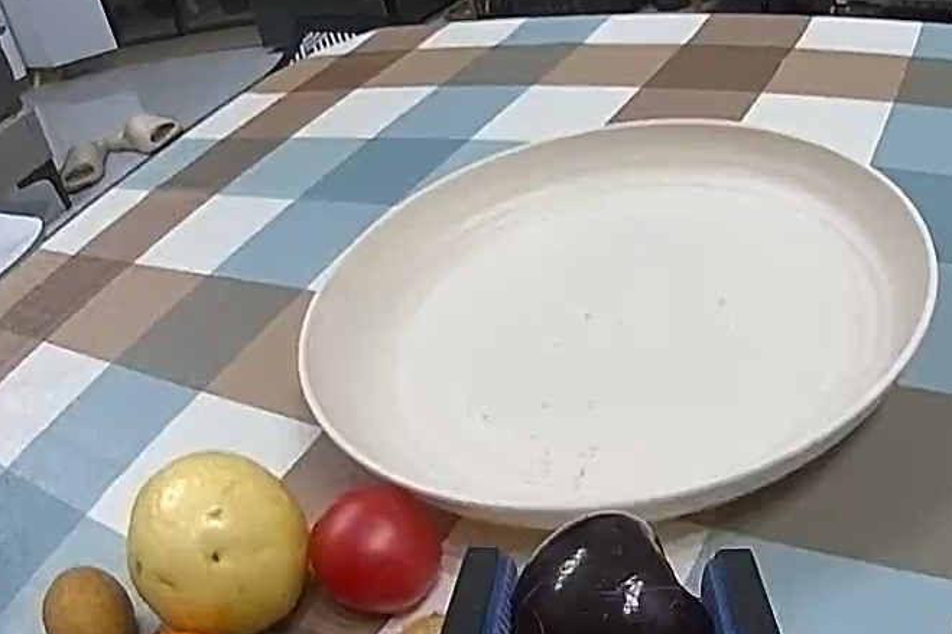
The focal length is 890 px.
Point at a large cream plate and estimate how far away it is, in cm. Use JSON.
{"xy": [623, 306], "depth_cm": 31.2}
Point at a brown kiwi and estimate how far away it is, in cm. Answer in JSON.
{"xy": [87, 615], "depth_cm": 21.5}
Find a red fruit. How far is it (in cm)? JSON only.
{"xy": [373, 549], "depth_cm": 21.7}
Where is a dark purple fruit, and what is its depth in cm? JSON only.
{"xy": [607, 631], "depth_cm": 11.2}
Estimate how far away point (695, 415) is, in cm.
26.5
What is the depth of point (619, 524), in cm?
12.7
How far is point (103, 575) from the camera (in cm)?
22.6
